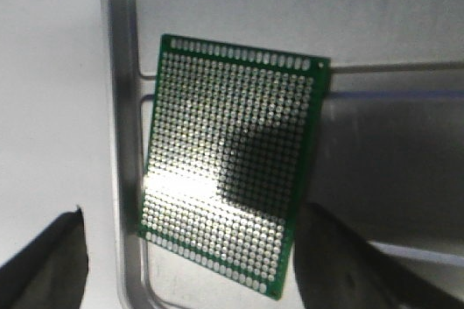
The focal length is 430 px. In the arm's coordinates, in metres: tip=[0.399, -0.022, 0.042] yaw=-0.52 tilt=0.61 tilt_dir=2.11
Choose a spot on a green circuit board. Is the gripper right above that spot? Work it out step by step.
Green circuit board: pixel (237, 108)
Where the gripper would land: (244, 209)
Gap right in the picture: about -0.001 m
Gap up in the picture: about 0.034 m
Picture right, in the arm's axes = (cos(yaw), sin(yaw)) = (cos(-0.52), sin(-0.52)) = (0.868, -0.497)
Picture up, in the arm's axes = (-sin(yaw), cos(yaw)) = (0.497, 0.868)
Move = gap right * picture right + gap up * picture up = -0.001 * (0.868, -0.497) + 0.034 * (0.497, 0.868) = (0.016, 0.030) m
Goal = tip + move = (0.399, -0.022) + (0.016, 0.030) = (0.415, 0.008) m
Length of the move = sqrt(0.016^2 + 0.030^2) = 0.034 m
Lined up (within 0.02 m)? 0.034 >= 0.02, so no
